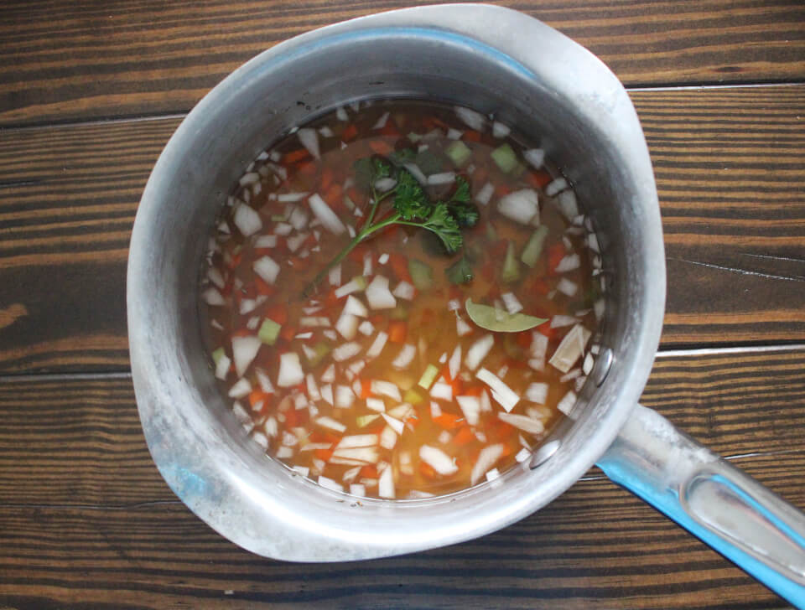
Side to side, the width of the chopped onion located at (570, 348) is about 0.9 centimeters.
The broth located at (402, 302) is roughly 15.5 centimeters across.
From one end to the other, the white onion piece located at (523, 422) is roughly 1.9 centimeters.
In the real world, the longest dimension of the parsley sprig located at (406, 209) is about 6.8 centimeters.
The range from the camera to the broth located at (402, 302) is 30.8 centimeters.
